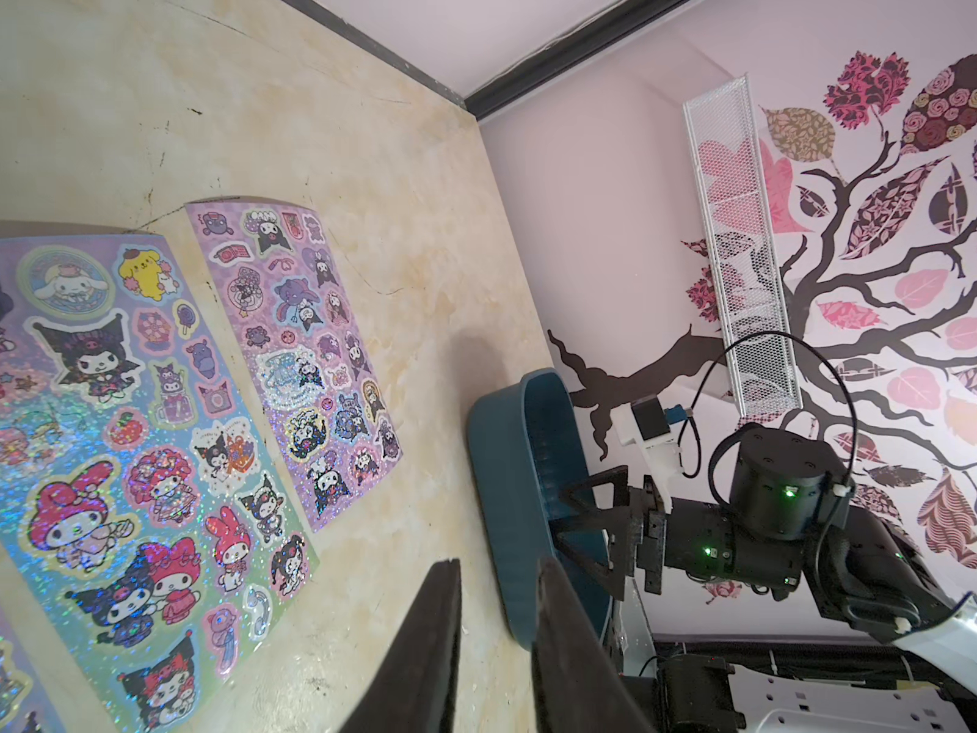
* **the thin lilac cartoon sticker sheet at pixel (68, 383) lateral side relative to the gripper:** Left.
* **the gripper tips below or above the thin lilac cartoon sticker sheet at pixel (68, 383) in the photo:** Below.
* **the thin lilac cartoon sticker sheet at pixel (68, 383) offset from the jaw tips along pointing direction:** 2.4 in.
